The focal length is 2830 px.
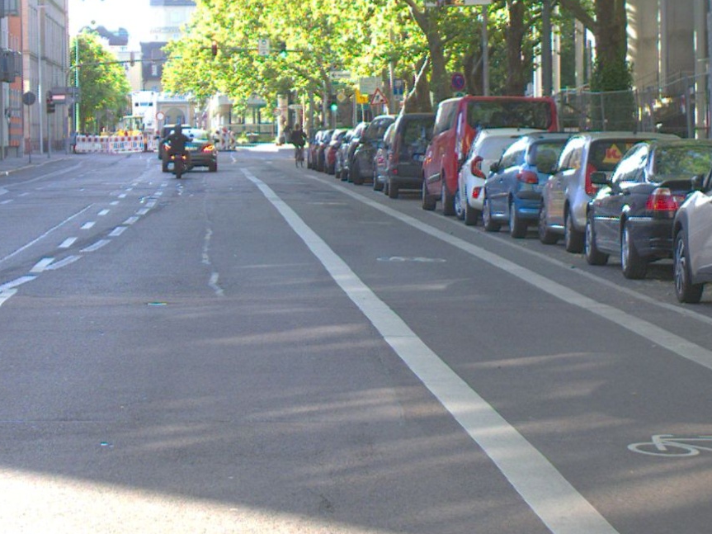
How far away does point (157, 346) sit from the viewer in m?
19.3

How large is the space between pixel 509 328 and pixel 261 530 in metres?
10.6

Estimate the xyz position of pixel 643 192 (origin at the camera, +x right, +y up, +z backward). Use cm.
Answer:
(297, 76, -2931)

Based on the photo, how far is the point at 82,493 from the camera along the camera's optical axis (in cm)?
1188

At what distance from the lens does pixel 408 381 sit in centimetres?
1700

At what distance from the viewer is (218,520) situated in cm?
1114

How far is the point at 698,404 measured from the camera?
15.8 metres

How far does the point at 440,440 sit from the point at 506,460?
80cm

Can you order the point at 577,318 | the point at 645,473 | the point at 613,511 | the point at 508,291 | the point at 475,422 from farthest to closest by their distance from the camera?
1. the point at 508,291
2. the point at 577,318
3. the point at 475,422
4. the point at 645,473
5. the point at 613,511

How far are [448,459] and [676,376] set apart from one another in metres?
4.58

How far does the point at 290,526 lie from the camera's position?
1091cm

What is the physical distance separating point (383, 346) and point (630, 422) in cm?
483

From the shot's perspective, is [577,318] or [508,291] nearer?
[577,318]

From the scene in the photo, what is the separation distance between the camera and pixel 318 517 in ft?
36.9

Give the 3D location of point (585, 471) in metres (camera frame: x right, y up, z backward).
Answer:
(1.02, -0.90, -12.68)

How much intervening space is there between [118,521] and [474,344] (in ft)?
28.5

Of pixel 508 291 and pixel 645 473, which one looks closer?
pixel 645 473

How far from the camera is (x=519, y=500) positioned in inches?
467

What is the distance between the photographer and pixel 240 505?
1165cm

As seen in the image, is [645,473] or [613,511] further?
[645,473]

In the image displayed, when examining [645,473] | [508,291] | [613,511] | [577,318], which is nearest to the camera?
[613,511]

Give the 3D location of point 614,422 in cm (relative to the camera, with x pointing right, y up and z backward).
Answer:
(135, -80, -1488)

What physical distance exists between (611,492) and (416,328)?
9157mm
